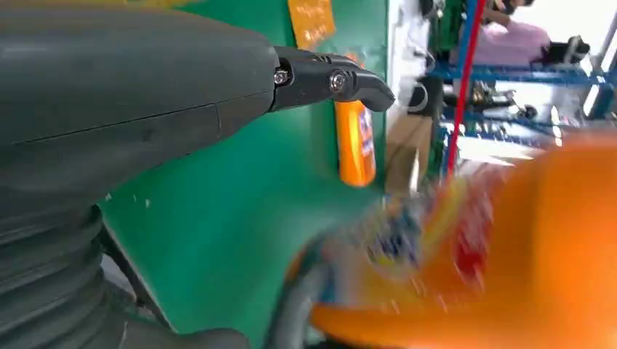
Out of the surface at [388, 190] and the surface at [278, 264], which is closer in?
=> Of the two, the surface at [388, 190] and the surface at [278, 264], the one nearest the camera is the surface at [278, 264].
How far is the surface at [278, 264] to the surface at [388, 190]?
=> The actual distance between the surface at [278, 264] and the surface at [388, 190] is close to 57 cm.
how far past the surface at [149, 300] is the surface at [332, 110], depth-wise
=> The additional distance from the camera to the surface at [332, 110], beyond the surface at [149, 300], is 29 cm.
